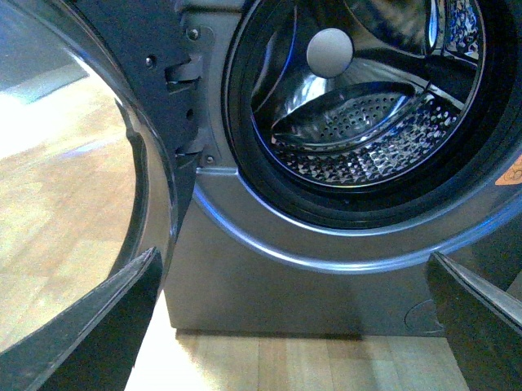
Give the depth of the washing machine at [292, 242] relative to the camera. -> Roughly 50.4 centimeters from the viewpoint.
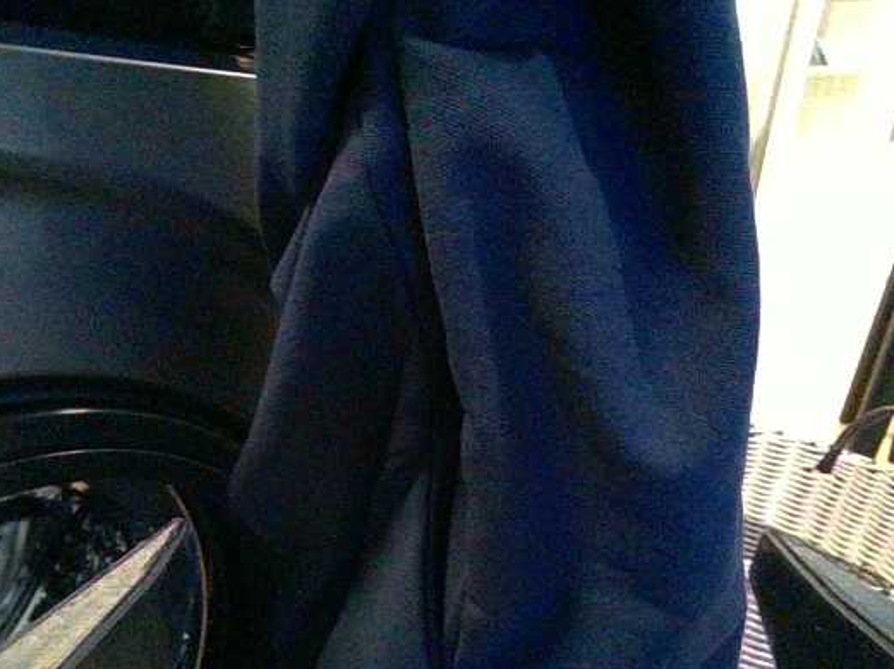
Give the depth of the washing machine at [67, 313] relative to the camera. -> Roughly 23.0 centimeters from the viewpoint.
